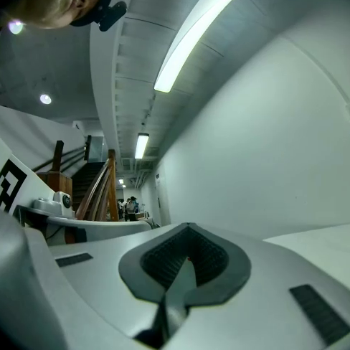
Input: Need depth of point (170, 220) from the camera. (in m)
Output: 2.715 meters
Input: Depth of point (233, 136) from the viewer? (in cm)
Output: 87.1 centimeters
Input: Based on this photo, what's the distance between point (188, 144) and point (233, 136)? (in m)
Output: 0.835 meters
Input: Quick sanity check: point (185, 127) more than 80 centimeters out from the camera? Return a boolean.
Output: True
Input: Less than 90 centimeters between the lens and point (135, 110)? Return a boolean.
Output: False
